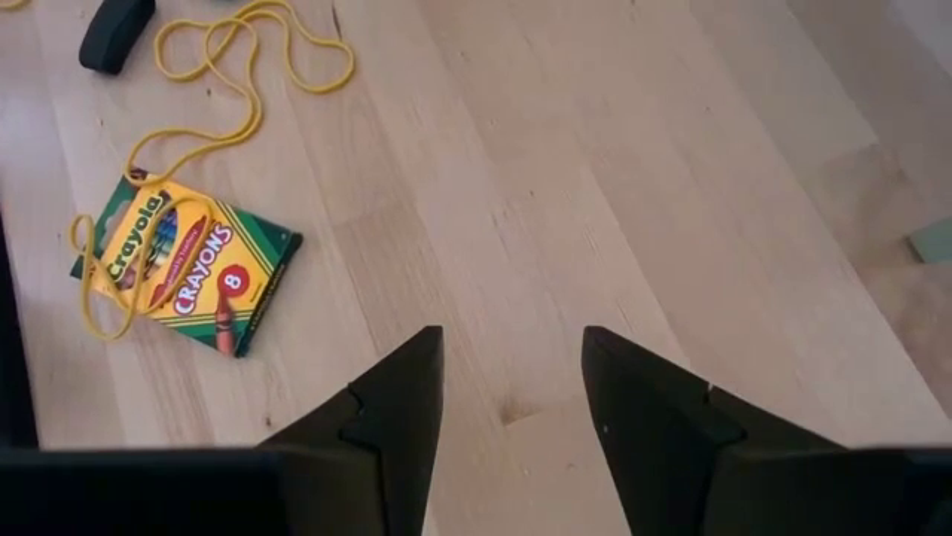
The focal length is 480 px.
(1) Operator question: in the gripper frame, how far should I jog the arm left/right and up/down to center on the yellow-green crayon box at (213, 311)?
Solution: Go 146 millimeters to the left and 55 millimeters down.
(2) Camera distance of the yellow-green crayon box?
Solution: It's 250 millimeters away.
